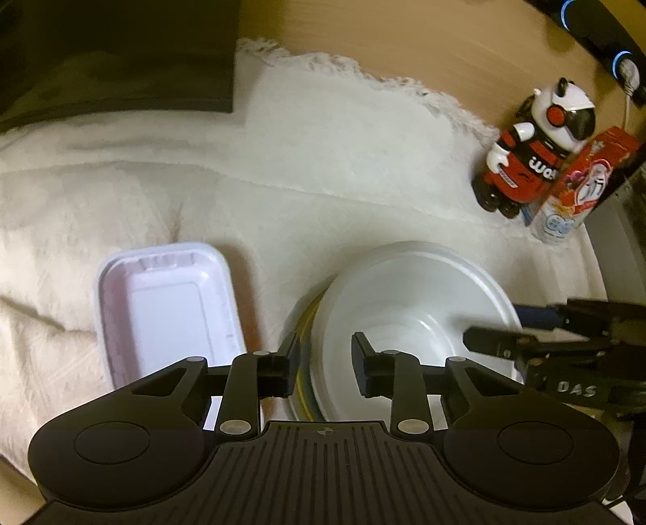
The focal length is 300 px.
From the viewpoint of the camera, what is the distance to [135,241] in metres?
0.246

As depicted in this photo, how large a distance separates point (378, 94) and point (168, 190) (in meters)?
0.284

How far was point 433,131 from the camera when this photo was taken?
1.257ft

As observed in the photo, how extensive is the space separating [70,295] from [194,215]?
15.8cm

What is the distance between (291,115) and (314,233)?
0.481 ft

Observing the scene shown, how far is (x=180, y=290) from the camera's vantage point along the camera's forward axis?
248 millimetres

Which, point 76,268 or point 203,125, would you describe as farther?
point 203,125

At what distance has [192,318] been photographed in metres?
0.247

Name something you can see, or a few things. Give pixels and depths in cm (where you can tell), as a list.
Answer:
- white fringed cloth [323, 161]: 35.3 cm
- white rectangular tray [169, 311]: 24.0 cm
- dark box [120, 56]: 19.5 cm
- red carton [585, 181]
- white bowl [408, 306]: 19.7 cm

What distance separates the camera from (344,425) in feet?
0.200

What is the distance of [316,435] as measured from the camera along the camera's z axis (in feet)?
0.188

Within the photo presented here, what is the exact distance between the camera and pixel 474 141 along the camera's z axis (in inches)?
16.24

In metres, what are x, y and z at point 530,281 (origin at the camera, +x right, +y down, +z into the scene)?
(0.304, 0.030, 0.372)

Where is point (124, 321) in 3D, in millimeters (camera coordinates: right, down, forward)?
(-174, 52, 217)

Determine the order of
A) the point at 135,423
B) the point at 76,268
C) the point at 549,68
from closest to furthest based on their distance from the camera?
the point at 135,423 → the point at 76,268 → the point at 549,68

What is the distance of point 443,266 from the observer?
179 millimetres

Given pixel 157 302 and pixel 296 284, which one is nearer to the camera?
pixel 157 302

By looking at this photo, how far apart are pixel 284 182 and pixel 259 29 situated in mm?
214
